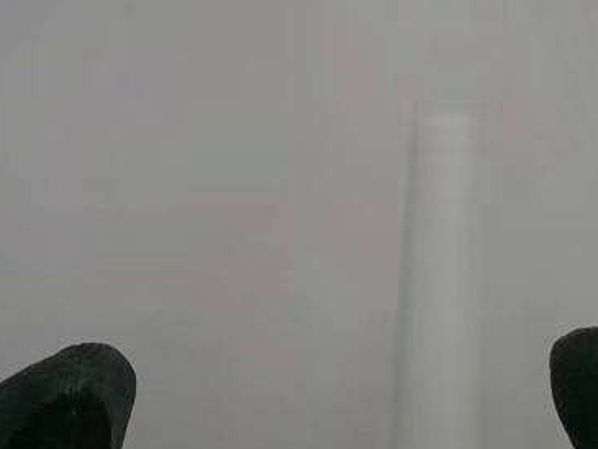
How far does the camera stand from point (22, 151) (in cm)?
85.4

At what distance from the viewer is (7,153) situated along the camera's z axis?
863 millimetres

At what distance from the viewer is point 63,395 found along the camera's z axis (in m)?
0.074

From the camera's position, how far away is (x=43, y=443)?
0.069 meters

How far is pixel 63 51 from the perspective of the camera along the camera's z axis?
845 mm

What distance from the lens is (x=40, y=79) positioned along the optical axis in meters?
0.853

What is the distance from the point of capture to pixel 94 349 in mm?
89

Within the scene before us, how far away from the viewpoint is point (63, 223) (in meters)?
0.825

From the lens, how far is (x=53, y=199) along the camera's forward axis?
0.832 m

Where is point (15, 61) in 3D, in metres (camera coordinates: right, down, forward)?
(-0.364, -0.208, 0.868)
